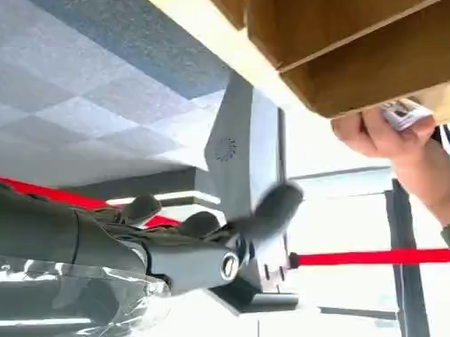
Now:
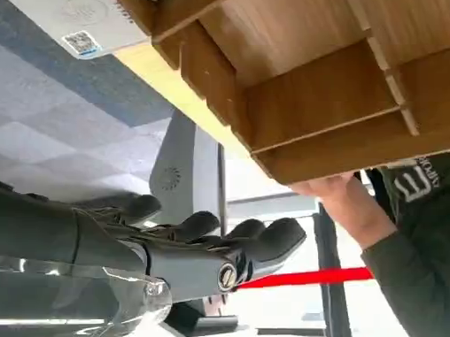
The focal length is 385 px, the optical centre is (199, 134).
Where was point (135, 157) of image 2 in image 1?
[193, 130]
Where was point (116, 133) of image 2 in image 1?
[174, 105]
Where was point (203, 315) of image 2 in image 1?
[260, 291]
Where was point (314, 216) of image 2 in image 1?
[386, 193]
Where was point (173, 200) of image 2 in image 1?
[228, 173]
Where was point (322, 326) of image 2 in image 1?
[395, 310]
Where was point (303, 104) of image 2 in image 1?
out of view
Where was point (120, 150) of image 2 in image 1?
[180, 124]
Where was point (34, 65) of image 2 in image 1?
[90, 37]
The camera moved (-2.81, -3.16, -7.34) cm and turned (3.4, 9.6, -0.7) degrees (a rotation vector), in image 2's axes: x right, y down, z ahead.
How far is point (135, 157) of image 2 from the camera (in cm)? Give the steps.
Match in image 1: (193, 130)
Lens distortion: small
Corrected for the turn = (193, 130) rotated by (-3.4, -9.6, 0.7) degrees = (128, 153)
Disparity in x = 128 − 135 = -7 px, too small to triangulate
Estimated depth ≈ 269.6 cm
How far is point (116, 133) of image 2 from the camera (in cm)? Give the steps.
Match in image 1: (174, 105)
Lens distortion: small
Corrected for the turn = (174, 105) rotated by (-3.4, -9.6, 0.7) degrees = (108, 127)
Disparity in x = 108 − 116 = -8 px, too small to triangulate
Estimated depth ≈ 235.0 cm
